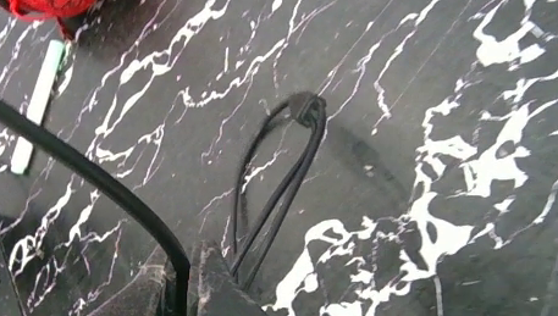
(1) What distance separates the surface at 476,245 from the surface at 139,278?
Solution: About 15.1 centimeters
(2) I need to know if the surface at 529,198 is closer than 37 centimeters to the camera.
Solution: Yes
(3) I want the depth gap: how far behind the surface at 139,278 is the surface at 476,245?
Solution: About 10.8 centimeters
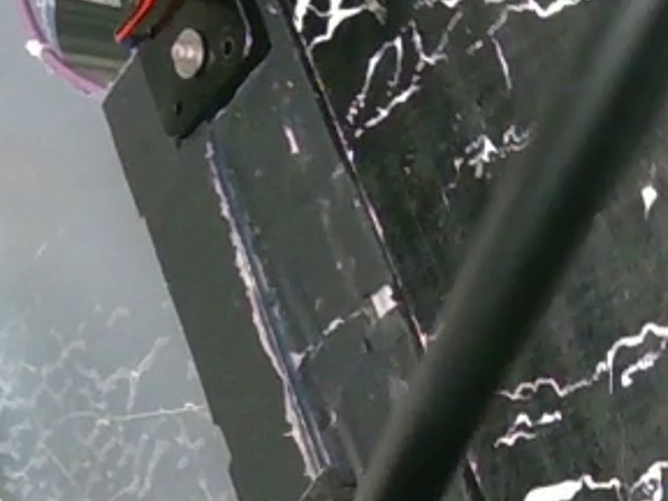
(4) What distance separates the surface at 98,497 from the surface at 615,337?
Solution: About 31.6 centimeters
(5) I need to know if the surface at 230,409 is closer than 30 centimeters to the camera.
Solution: No
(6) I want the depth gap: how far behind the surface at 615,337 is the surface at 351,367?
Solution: About 8.4 centimeters
